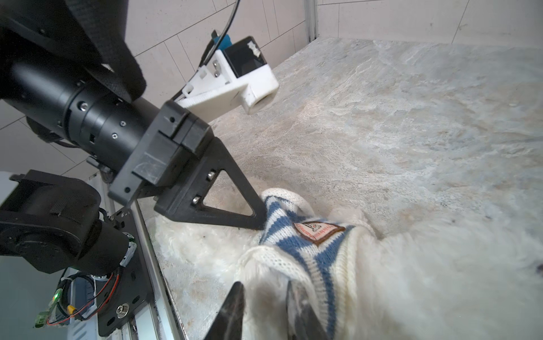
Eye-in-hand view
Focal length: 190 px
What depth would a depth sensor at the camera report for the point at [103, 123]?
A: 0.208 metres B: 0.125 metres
B
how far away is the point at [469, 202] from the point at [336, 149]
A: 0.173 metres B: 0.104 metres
A
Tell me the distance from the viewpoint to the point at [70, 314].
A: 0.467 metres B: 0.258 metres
B
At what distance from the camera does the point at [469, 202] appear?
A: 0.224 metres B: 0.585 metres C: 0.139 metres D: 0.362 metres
A
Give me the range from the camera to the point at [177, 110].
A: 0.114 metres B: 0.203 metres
A
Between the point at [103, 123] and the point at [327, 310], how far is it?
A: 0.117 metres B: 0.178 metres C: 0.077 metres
B
